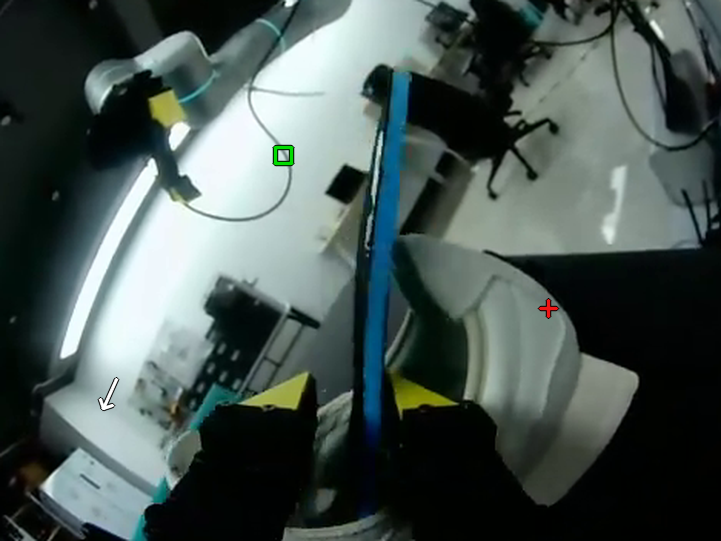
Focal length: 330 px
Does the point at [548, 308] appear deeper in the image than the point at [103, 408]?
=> no
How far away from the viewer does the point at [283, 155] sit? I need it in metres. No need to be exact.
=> The point at [283, 155] sits about 3.0 m away.
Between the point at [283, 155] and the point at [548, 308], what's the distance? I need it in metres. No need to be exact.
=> It's about 3.2 m.
